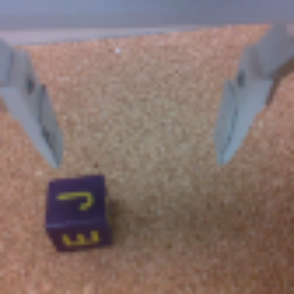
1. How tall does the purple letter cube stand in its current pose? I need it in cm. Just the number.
3.4
